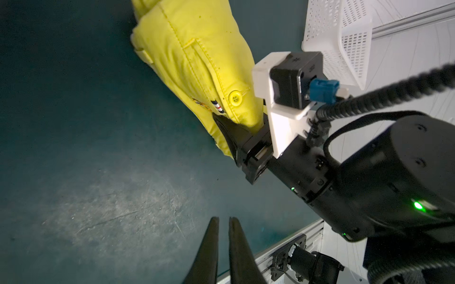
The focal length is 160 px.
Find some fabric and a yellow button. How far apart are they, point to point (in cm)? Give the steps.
Fabric: at (197, 61), depth ≈ 15.5 cm
Yellow button: at (235, 97), depth ≈ 17.1 cm
Difference across the image ≈ 4.7 cm
Depth difference = 17.1 − 15.5 = 1.6 cm
Distance = √(difference across the image² + depth difference²) = √(4.7² + 1.6²) = 5.0 cm
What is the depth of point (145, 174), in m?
0.20
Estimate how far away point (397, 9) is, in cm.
52.8
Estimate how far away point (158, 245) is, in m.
0.22
